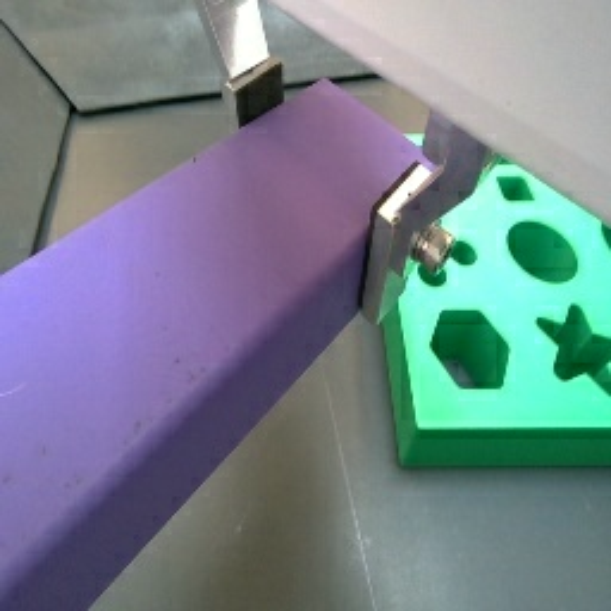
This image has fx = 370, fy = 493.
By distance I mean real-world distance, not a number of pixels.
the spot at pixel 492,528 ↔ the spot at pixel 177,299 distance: 0.240 metres
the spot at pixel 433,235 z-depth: 0.115 metres
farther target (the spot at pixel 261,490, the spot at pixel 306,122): The spot at pixel 261,490
